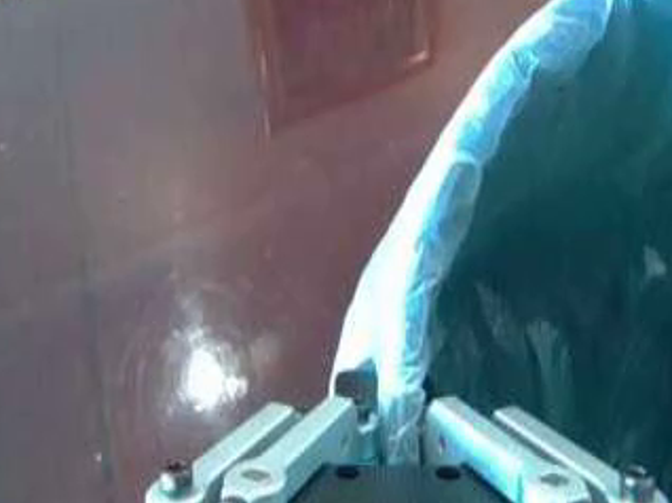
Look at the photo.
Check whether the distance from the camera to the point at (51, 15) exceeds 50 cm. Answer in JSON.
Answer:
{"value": true}
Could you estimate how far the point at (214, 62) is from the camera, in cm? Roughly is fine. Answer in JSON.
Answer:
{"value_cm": 75}
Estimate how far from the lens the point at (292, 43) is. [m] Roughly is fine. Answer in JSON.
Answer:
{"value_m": 0.76}
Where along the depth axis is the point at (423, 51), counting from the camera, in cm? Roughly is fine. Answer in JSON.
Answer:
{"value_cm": 73}
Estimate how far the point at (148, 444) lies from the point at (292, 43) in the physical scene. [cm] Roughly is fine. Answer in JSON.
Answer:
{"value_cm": 38}
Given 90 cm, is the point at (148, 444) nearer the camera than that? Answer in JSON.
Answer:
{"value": true}
